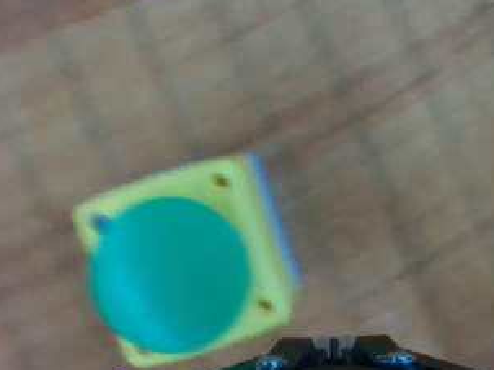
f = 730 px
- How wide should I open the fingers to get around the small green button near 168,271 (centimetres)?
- 6.1 cm
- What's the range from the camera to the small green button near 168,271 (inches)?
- 11.1 in
